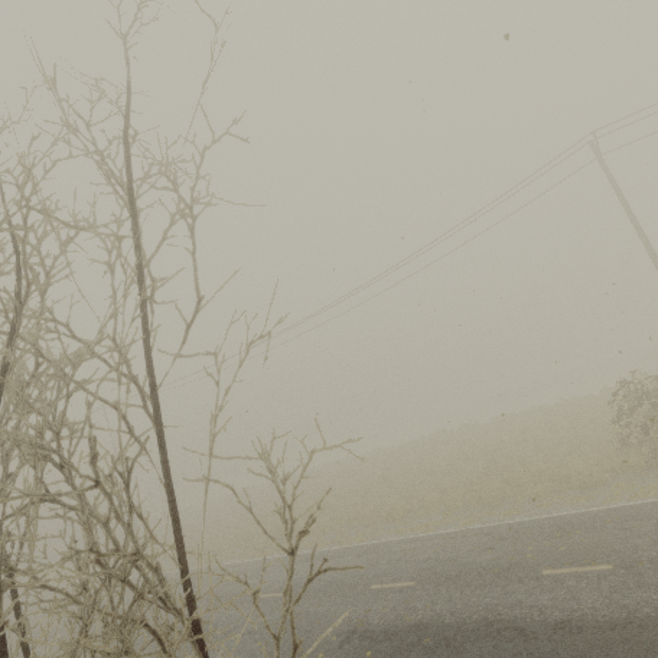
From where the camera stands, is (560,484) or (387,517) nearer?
(560,484)

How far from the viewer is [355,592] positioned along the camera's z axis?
1367 centimetres

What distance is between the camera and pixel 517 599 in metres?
10.2

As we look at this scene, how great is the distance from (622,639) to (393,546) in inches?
363

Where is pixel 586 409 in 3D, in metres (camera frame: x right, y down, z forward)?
(14.29, 4.41, 25.74)

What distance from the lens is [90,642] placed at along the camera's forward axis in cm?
393

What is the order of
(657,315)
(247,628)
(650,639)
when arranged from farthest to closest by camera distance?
(657,315) > (247,628) > (650,639)

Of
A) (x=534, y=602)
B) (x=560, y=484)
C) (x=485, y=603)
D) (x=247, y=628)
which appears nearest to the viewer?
(x=534, y=602)

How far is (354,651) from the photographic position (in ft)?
35.3

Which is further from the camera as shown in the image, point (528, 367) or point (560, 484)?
point (528, 367)

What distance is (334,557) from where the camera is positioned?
1755cm

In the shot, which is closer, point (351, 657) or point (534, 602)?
point (534, 602)

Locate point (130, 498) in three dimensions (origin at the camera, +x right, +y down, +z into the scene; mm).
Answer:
(-1869, 1591, 4439)

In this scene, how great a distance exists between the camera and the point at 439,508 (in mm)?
19178

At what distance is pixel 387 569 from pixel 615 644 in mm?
7506

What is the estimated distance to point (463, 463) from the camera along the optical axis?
2357cm

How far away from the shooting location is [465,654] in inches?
361

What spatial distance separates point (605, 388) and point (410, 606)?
23.1 meters

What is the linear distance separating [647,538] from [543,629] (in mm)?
3628
